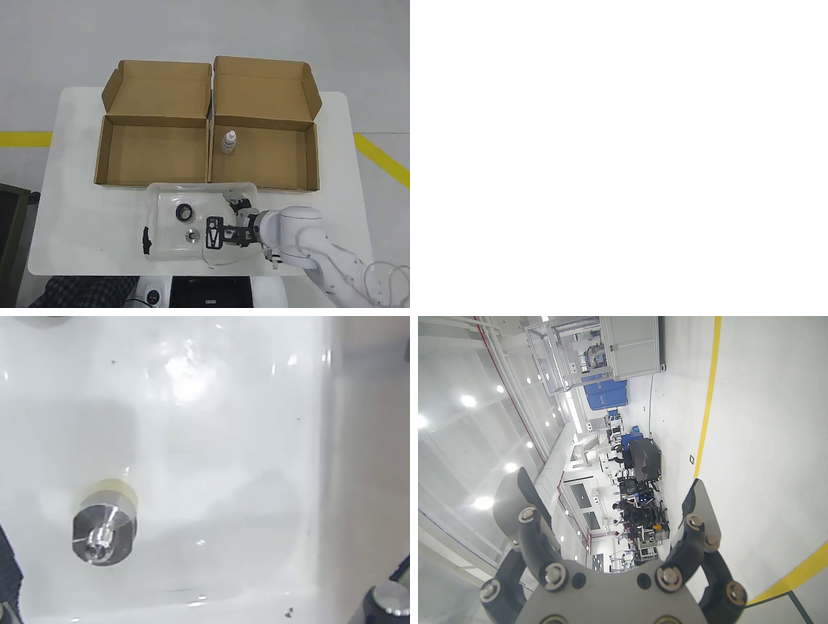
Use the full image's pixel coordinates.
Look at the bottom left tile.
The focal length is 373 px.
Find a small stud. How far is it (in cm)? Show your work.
Pixel: (102, 534)
Edge pixels: (73, 521), (137, 526)
Span in pixels = √((137 - 73)² + (526 - 521)²) = 64 px
Actual span ≈ 2.3 cm
Distance = focal length × actual span / span in pixels = 373 × 2.3 / 64 = 13.4 cm
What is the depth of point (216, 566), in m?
0.197
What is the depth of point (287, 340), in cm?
17.6
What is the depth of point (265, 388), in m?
0.180
